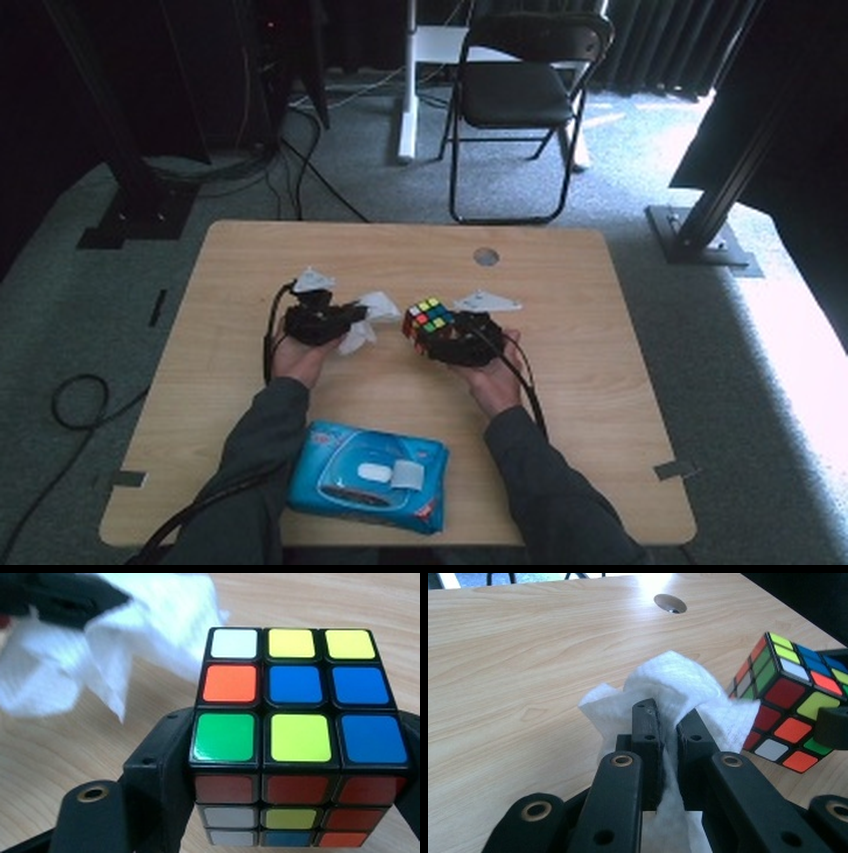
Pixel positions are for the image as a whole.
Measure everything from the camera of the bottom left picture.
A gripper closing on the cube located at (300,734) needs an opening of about 2 inches.
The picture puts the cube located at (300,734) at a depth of 3 inches.
